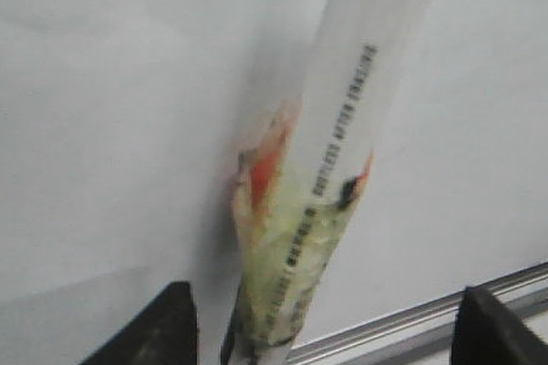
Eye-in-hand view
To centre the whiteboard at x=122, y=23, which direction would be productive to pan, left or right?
left
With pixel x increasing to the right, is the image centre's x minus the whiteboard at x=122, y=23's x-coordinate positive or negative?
positive
